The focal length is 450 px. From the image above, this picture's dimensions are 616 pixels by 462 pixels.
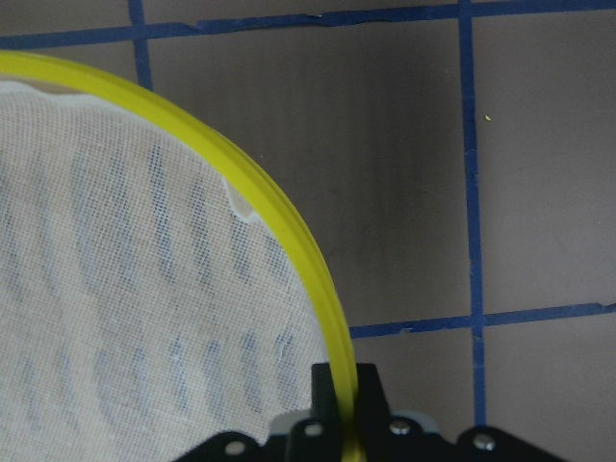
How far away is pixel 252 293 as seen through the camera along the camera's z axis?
0.541 ft

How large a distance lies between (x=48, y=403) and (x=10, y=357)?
2.4 centimetres

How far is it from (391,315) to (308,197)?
4.52 inches

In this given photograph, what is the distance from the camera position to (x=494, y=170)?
345mm

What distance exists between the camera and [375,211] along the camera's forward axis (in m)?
0.344

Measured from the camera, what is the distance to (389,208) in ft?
1.130

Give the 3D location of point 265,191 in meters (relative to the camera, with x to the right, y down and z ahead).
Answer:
(-0.013, -0.011, 0.126)

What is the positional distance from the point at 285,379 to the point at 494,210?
249 mm

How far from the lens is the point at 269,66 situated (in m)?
0.324

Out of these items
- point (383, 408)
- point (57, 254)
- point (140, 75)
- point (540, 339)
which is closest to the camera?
point (383, 408)

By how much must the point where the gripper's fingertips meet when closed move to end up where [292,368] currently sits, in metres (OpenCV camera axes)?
(-0.018, -0.007, 0.005)

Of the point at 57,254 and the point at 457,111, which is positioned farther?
the point at 457,111

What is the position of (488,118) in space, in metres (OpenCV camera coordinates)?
(0.135, -0.085, 0.339)

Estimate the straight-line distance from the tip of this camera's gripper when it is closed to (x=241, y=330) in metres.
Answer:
0.044

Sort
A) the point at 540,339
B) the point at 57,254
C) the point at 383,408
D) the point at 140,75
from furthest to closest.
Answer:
the point at 540,339
the point at 140,75
the point at 57,254
the point at 383,408

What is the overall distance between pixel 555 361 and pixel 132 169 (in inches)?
14.40

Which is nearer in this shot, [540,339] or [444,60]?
[444,60]

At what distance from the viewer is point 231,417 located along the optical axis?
17.2cm

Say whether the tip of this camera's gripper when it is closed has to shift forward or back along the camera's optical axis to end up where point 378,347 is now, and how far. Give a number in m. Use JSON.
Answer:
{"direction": "forward", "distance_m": 0.200}

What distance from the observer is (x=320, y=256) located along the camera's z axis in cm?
13.2

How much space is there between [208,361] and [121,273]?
4.7 centimetres

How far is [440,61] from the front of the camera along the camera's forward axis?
0.330m

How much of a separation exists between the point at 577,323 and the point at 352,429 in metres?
0.315

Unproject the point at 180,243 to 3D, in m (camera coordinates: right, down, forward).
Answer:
(-0.048, 0.005, 0.166)

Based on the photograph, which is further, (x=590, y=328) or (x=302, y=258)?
(x=590, y=328)

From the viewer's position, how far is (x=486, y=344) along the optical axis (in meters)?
0.365

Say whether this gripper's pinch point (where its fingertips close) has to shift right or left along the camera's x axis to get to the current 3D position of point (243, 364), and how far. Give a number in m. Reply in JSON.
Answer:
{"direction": "left", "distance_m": 0.037}
